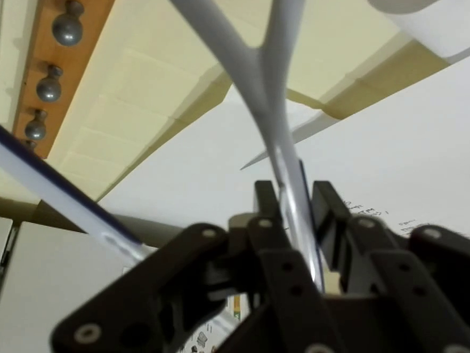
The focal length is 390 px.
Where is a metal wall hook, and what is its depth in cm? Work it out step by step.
Location: (47, 85)
Endpoints: (47, 102), (50, 64)
Size in the image = sqrt((50 - 47)^2 + (102 - 64)^2) = 38 px
Real size: about 3.2 cm
Depth = focal length * real size / size in the image = 390 * 3.2 / 38 = 32.8 cm
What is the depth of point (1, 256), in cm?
63.3
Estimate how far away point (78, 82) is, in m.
0.331
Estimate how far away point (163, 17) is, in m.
0.309
